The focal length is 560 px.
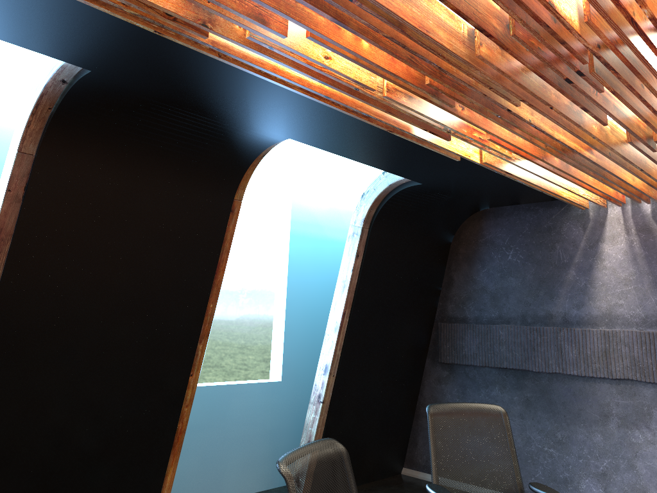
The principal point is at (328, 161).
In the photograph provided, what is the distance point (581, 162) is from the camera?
4.17 metres

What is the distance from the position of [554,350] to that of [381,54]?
173 inches

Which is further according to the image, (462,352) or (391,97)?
(462,352)

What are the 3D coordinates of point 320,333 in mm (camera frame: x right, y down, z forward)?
(-96, 2048, 6725)

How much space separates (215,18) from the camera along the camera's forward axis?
2474 millimetres

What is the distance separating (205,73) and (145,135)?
97 cm

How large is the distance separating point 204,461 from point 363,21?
4757 millimetres

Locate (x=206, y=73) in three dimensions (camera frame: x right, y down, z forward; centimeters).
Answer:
(-69, -50, 318)

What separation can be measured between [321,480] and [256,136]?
2545mm

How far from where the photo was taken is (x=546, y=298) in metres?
5.95

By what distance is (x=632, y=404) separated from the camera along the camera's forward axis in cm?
519

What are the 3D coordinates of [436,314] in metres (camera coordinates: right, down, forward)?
(1.31, 1.85, 6.81)

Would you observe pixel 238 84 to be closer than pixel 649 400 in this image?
Yes

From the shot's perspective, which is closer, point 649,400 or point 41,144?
point 41,144

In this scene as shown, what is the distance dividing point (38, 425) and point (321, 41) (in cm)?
318

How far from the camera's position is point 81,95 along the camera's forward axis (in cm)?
346

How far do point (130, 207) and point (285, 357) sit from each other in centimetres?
308

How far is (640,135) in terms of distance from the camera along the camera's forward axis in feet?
11.8

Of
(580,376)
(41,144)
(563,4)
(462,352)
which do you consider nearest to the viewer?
(563,4)

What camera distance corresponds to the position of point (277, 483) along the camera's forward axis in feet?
19.5

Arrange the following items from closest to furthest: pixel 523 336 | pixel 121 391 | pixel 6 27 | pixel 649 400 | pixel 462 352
pixel 6 27 → pixel 121 391 → pixel 649 400 → pixel 523 336 → pixel 462 352

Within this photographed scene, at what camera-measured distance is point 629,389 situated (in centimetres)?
524

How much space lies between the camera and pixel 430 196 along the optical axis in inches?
235
